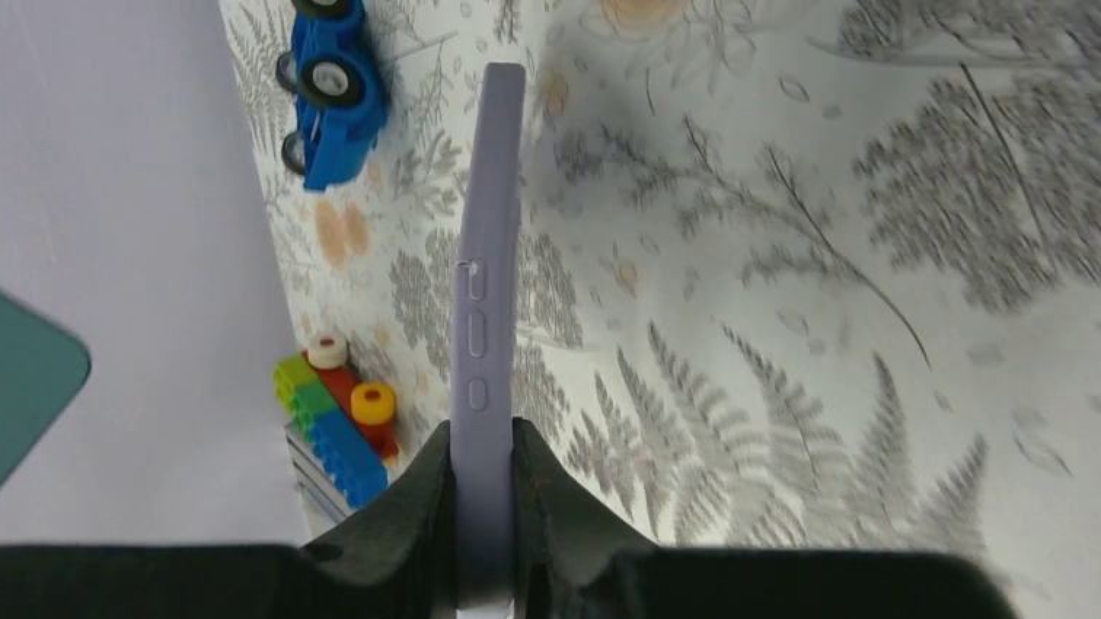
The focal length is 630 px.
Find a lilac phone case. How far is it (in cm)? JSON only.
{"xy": [485, 276], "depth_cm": 13.8}
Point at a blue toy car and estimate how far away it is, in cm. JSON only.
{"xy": [326, 66], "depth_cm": 26.8}
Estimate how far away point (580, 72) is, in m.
0.201
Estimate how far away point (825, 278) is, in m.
0.160
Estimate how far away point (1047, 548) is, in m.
0.139
